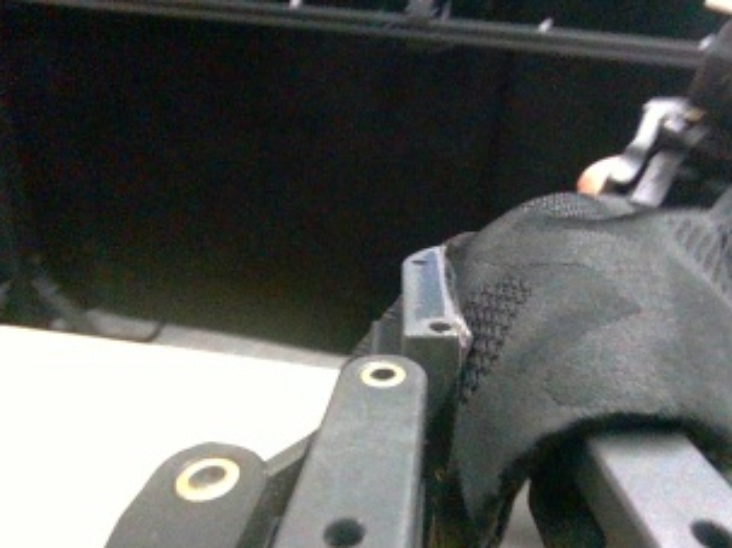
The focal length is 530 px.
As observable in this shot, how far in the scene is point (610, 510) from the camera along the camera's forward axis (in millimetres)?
55

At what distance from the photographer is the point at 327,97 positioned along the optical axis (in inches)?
40.70

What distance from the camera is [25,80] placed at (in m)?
1.201

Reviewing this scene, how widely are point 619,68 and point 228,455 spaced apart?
1002mm

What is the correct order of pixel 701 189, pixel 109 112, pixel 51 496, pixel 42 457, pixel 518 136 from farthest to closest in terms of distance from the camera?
1. pixel 109 112
2. pixel 518 136
3. pixel 42 457
4. pixel 51 496
5. pixel 701 189

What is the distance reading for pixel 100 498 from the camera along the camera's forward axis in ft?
1.274

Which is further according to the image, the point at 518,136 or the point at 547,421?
the point at 518,136

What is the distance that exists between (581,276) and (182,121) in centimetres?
118.3

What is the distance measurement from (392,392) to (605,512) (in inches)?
1.15

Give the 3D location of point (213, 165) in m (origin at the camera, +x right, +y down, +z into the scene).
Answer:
(-0.324, -0.233, 1.154)

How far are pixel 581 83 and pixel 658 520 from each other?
0.989 m

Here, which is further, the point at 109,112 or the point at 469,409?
the point at 109,112

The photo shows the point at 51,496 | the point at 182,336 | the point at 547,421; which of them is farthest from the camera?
the point at 182,336

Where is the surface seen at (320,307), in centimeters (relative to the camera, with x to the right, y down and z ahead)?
(-10.3, 7.8, 122.0)

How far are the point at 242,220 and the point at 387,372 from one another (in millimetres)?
1149

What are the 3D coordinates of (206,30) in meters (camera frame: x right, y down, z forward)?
(-0.311, -0.479, 1.054)

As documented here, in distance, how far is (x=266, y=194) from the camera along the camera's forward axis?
3.755 ft

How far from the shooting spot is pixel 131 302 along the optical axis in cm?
136.5

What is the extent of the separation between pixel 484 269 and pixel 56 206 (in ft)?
4.756

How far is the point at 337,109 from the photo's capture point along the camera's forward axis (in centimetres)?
103.8

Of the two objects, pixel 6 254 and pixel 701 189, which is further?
pixel 6 254

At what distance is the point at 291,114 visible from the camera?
3.502 ft

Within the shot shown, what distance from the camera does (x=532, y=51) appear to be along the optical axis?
0.903 meters
